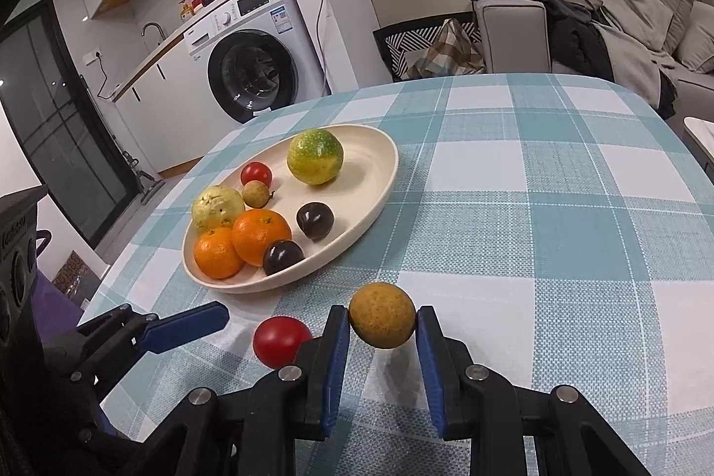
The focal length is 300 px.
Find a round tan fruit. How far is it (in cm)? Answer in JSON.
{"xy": [382, 312], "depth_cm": 11.1}
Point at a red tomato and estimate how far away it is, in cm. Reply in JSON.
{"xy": [278, 336], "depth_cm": 13.3}
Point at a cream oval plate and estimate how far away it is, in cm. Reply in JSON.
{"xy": [357, 194], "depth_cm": 23.2}
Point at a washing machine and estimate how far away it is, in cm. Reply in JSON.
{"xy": [229, 43], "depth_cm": 97.5}
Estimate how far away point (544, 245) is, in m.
0.16
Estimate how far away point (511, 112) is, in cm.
27.3
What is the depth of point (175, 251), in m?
0.27
